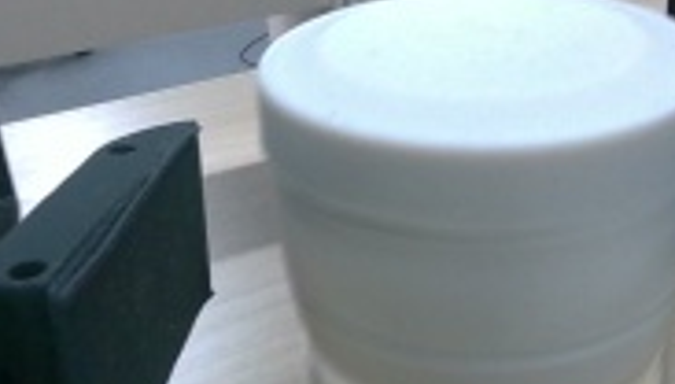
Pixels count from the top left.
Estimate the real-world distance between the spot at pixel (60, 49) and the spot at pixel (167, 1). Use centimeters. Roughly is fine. 19
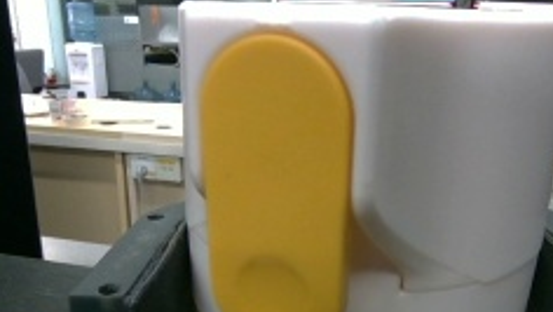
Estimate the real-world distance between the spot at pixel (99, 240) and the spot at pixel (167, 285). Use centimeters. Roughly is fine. 164
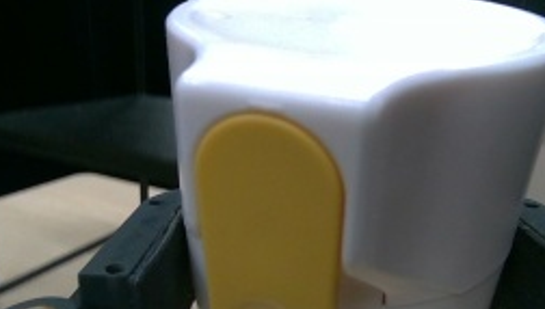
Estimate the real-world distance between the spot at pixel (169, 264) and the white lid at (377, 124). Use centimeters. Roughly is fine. 5
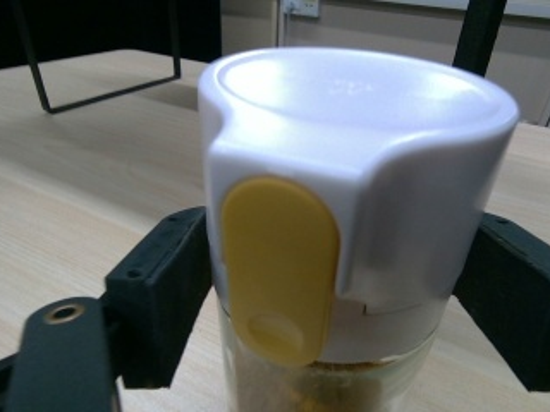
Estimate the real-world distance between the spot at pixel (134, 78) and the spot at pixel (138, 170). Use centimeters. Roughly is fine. 27
